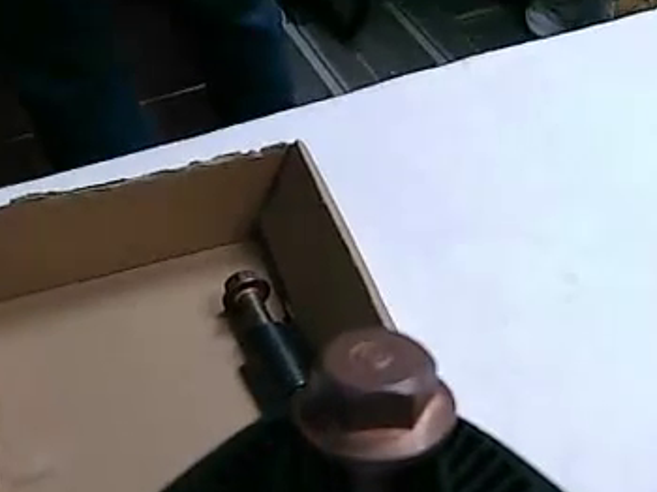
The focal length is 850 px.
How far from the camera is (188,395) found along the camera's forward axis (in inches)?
13.49

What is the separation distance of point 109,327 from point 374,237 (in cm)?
12.5

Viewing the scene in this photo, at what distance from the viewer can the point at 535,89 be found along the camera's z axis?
1.554ft

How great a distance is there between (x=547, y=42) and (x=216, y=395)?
0.981 feet

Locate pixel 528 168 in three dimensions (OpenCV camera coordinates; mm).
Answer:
(103, -40, 431)

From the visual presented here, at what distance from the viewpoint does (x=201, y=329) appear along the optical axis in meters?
0.366

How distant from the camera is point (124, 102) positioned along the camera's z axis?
0.947m

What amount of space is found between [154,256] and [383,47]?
1371 mm

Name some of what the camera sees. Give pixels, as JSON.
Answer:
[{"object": "upright bolt", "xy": [374, 382]}]

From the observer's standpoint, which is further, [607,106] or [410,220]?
[607,106]

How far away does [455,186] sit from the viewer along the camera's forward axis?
0.424m

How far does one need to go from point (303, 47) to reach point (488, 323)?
1402 millimetres

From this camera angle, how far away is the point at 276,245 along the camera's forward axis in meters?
0.378

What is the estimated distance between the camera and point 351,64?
1650 millimetres

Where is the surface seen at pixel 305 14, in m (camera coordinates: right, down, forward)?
(-0.047, -0.478, 1.782)

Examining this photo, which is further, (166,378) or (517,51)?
(517,51)

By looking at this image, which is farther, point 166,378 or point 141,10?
point 141,10

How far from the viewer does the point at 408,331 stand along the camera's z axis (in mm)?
364
